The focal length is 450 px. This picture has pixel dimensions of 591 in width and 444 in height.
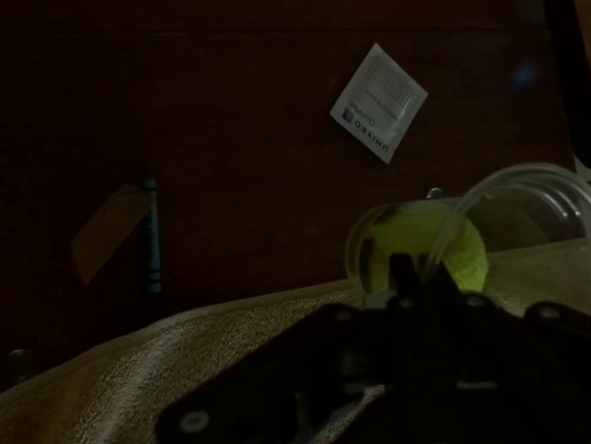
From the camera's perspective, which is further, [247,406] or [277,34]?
[277,34]

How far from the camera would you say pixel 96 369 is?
0.909ft

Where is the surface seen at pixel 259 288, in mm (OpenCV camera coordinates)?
(-25, 48, 331)

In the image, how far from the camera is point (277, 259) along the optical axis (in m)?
0.336

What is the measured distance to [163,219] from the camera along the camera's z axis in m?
0.311

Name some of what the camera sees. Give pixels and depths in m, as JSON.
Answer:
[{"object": "crayon", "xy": [152, 237], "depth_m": 0.302}]

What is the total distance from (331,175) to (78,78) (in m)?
0.183

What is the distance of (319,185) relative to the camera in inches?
13.86

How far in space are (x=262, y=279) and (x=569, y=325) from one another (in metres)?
0.242

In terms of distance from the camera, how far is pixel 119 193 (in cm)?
28.6

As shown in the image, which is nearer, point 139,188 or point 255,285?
point 139,188

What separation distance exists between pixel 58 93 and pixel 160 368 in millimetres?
184

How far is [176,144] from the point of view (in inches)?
12.51

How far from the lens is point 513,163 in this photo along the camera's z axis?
0.424m

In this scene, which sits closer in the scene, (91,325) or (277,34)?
(91,325)

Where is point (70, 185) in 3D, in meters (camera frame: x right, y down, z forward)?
(-0.138, -0.023, 0.293)

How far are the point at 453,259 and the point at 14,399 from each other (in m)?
0.257

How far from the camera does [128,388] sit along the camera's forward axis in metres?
0.284
